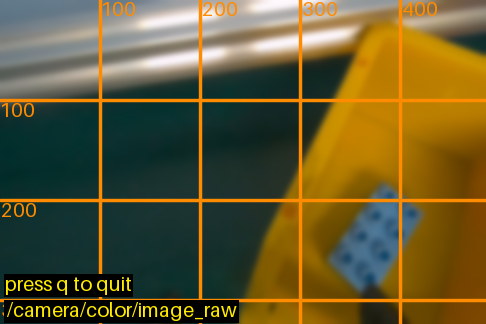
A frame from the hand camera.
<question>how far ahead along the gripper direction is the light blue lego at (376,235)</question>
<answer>57 mm</answer>
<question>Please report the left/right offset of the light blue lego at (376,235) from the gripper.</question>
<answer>right by 70 mm</answer>
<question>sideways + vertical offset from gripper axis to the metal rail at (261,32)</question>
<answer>left by 1 mm / up by 78 mm</answer>
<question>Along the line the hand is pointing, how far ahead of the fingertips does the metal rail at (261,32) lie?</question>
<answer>122 mm</answer>
